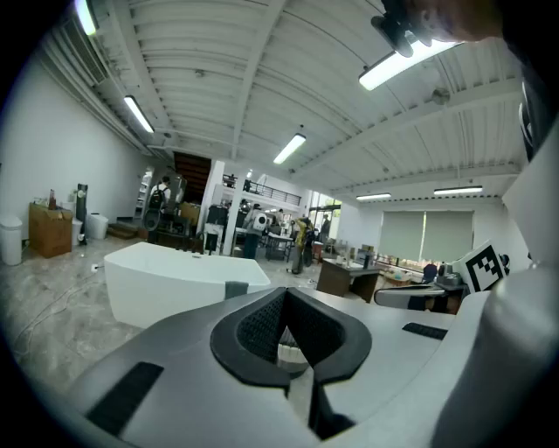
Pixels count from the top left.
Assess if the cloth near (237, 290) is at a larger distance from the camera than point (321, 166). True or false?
False
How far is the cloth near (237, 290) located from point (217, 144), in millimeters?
That's roughly 3683 millimeters.
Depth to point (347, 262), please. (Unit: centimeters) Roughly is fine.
Roughly 148 centimeters from the viewpoint.
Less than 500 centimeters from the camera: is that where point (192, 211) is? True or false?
True
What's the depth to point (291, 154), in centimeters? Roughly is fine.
Maybe 311 centimeters.
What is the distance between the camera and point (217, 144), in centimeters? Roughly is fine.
Close to 307 centimeters.
